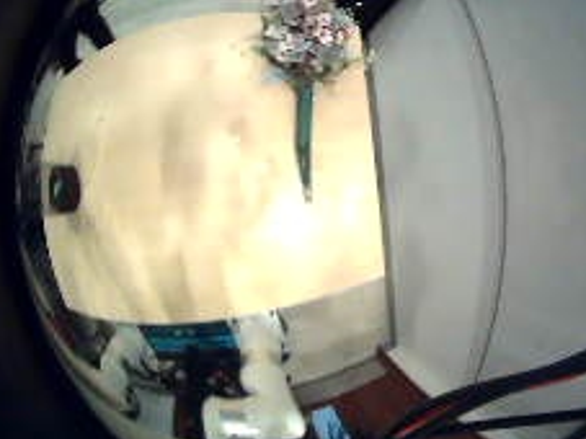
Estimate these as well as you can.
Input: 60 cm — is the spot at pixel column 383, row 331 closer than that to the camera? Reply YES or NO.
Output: NO
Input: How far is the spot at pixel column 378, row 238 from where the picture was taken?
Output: About 49.5 cm
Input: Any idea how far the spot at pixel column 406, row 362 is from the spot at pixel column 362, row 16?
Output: About 245.0 cm
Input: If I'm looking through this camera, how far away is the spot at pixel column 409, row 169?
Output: About 85.2 cm
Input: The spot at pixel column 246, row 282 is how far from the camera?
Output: About 46.4 cm
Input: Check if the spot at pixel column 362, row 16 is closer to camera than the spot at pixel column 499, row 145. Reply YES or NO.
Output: NO
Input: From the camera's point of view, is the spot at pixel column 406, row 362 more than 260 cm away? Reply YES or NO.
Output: NO
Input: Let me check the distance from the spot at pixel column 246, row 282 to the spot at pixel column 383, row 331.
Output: About 139.7 cm
